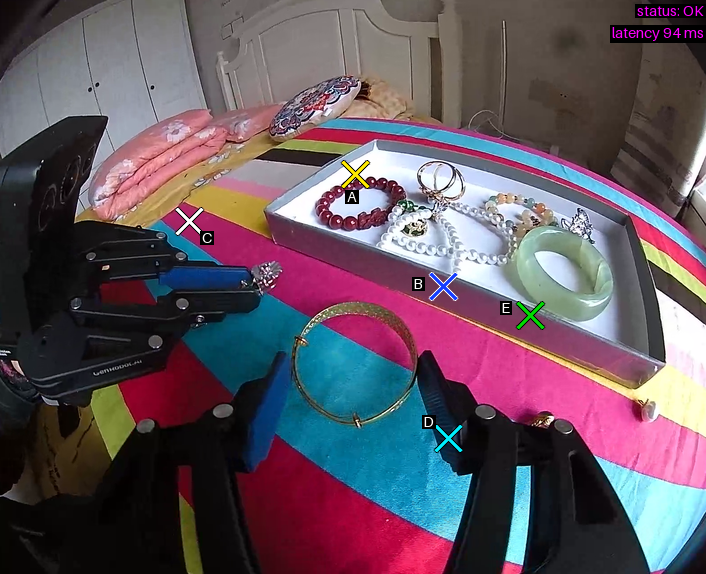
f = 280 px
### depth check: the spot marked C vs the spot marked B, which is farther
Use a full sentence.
Between the spot marked C and the spot marked B, the greater distance from the camera belongs to the spot marked C.

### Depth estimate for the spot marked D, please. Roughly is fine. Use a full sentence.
From where the picture was taken, the spot marked D is about 0.07 m away.

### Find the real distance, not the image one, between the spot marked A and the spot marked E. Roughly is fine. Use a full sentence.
A straight line from the spot marked A to the spot marked E would be 0.22 m long.

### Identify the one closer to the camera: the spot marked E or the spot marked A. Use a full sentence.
Between the spot marked E and the spot marked A, the one that comes first in depth is the spot marked E.

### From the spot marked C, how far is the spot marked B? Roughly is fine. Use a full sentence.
Measured point to point, the spot marked C and the spot marked B are 0.29 m apart.

